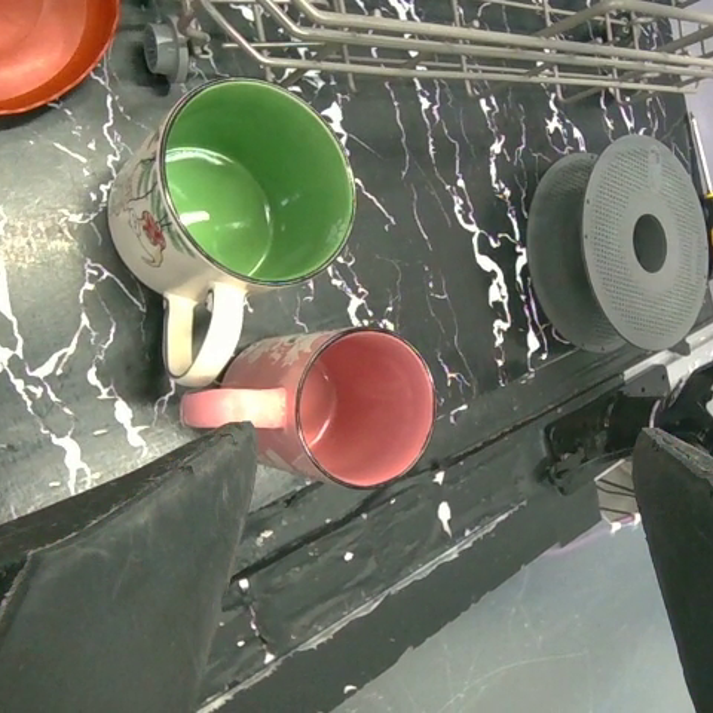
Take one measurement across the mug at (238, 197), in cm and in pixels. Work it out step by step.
True span ~ 13.4 cm
Opposite edges: (149, 287), (320, 116)
Apparent span = sqrt((320 - 149)**2 + (287 - 116)**2) = 242 px
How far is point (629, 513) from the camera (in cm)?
66.6
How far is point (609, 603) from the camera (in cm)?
65.4
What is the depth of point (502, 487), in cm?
56.1
